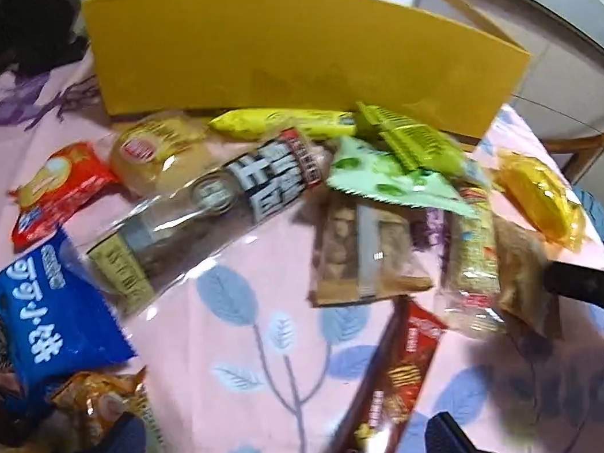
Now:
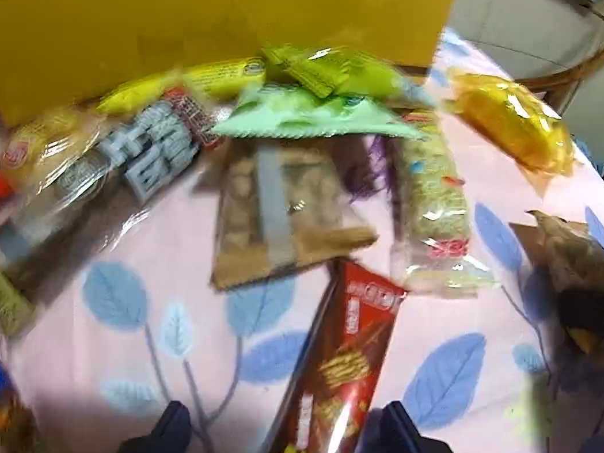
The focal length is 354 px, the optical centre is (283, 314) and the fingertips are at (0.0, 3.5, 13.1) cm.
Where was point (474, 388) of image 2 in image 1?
[483, 404]
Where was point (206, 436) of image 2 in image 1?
[300, 413]
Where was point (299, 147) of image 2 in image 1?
[388, 208]
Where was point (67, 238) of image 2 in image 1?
[196, 241]
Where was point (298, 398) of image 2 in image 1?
[371, 392]
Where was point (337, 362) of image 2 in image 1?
[400, 370]
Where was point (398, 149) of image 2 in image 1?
[455, 218]
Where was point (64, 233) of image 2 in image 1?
[194, 237]
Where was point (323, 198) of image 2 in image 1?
[402, 252]
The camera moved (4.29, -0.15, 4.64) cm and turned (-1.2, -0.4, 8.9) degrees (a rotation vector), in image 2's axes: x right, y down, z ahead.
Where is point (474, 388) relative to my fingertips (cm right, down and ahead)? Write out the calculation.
Match in image 1: (483, 404)
Lens distortion: large, but it mostly cancels out here
Corrected for the turn = (483, 404) rotated by (1.2, 0.4, -8.9) degrees = (496, 364)
Shift in y = 364 − 388 = -24 px
Pixels from centre = 364 − 314 = 50 px
Depth = (focal length × move down − pixels from centre × move ahead) / shift = (354 × (-0.15) − 50 × 4.64) / (-24) = (-53.1 − 232) / (-24) = -285.1 / (-24) = 11.9 cm
Right of the camera ≈ 7.3 cm
Down from the camera ≈ 2.8 cm
Offset = (right, down, depth) − fingertips = (7.3, 2.8, 11.9) − (0.0, 3.5, 13.1) = (7.3, -0.7, -1.2) cm
Would the fingertips close on that exact spot? no
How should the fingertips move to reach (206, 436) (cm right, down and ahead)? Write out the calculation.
Match in image 1: (300, 413)
Lens distortion: small
Corrected for the turn = (300, 413) rotated by (1.2, 0.4, -8.9) degrees = (317, 401)
Shift in x = 317 − 206 = 111 px
Pixels from centre = 317 − 283 = 34 px
Depth = (focal length × move right − pixels from centre × move ahead) / shift = (354 × 4.29 − 34 × 4.64) / 111 = (1518.66 − 157.76) / 111 = 1360.9 / 111 = 12.3 cm
Right of the camera ≈ -2.8 cm
Down from the camera ≈ 4.5 cm
Offset = (right, down, depth) − fingertips = (-2.8, 4.5, 12.3) − (0.0, 3.5, 13.1) = (-2.8, 1.0, -0.8) cm
Would the fingertips close on that exact spot? maybe
